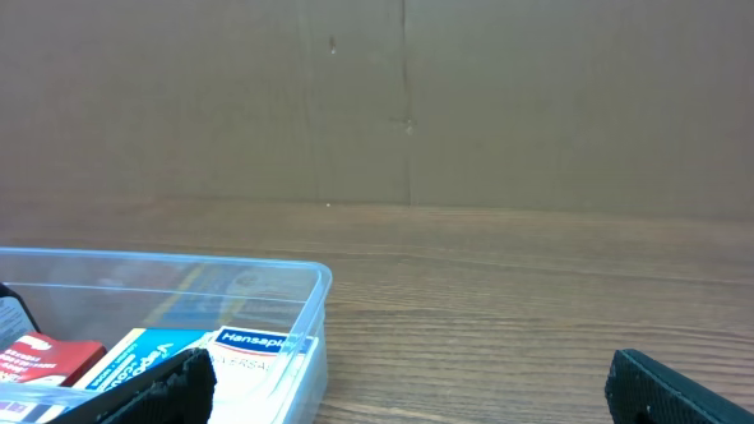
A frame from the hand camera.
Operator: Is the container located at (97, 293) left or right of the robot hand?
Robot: left
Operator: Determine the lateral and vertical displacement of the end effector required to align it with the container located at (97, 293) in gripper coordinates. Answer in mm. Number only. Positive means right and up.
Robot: [-264, -131]
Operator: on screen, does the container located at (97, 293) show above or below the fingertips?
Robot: above
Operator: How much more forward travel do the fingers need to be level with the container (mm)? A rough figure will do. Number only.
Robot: 220
